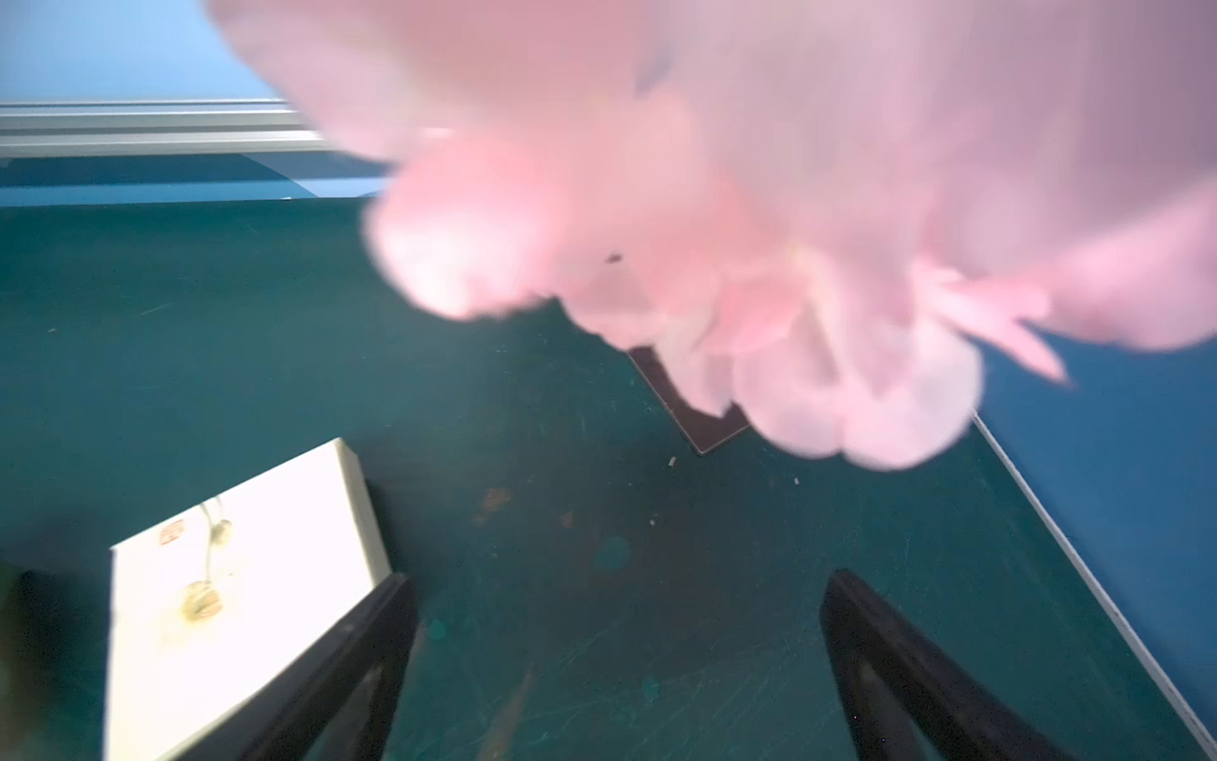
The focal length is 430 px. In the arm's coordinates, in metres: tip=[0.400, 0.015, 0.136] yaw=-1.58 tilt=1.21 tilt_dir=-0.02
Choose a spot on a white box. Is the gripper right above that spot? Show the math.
White box: pixel (298, 548)
Spot straight below the gripper: (608, 698)
Offset right in the image ≈ -0.135 m
Offset up in the image ≈ 0.042 m
Image right, in the arm's axes = (cos(yaw), sin(yaw)) = (cos(-1.58), sin(-1.58)) = (-0.009, -1.000)
Image up, in the arm's axes = (-sin(yaw), cos(yaw)) = (1.000, -0.009)
Move = offset right * image right + offset up * image up = -0.135 * (-0.009, -1.000) + 0.042 * (1.000, -0.009) = (0.043, 0.135) m
New position = tip + move = (0.400, 0.015) + (0.043, 0.135) = (0.443, 0.150) m
Distance to move = sqrt(0.043^2 + 0.135^2) = 0.142 m
Lined up (within 0.02 m)? 0.142 >= 0.02, so no
